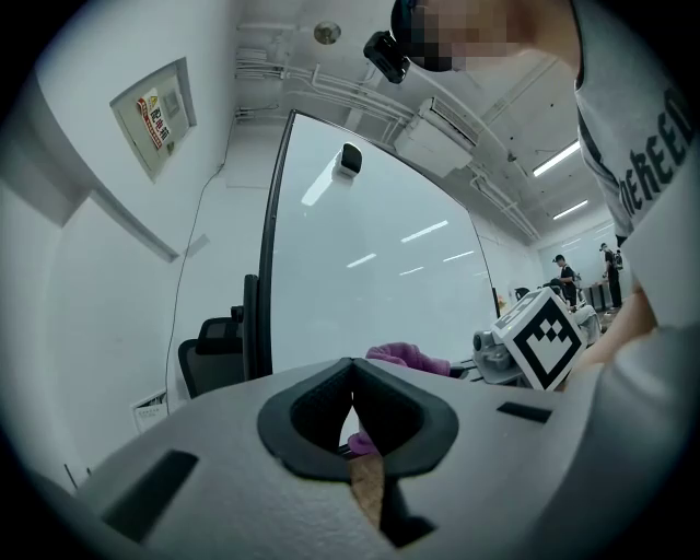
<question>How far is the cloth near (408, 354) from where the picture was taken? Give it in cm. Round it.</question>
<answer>16 cm</answer>
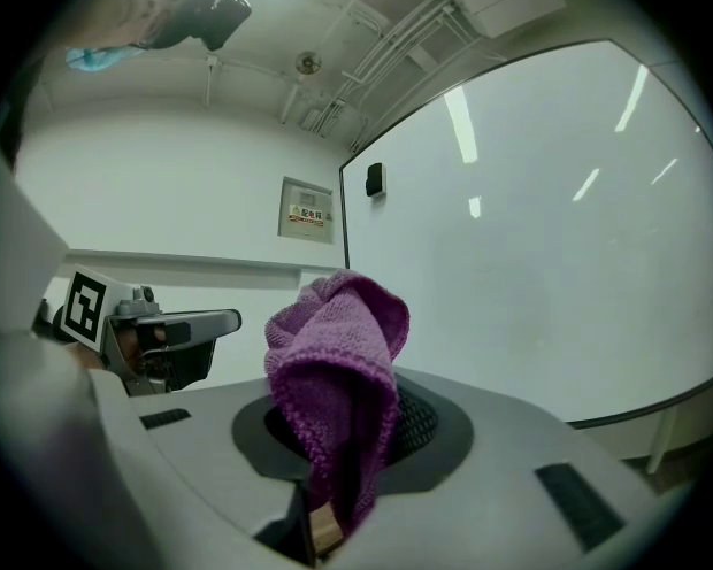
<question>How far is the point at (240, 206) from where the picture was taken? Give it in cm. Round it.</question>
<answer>100 cm</answer>
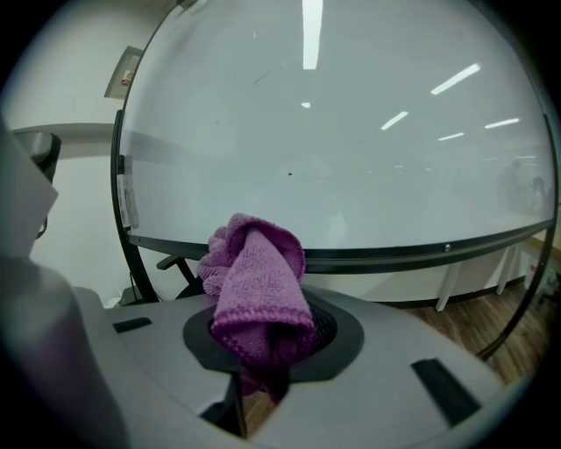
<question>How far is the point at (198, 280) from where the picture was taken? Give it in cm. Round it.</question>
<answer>66 cm</answer>
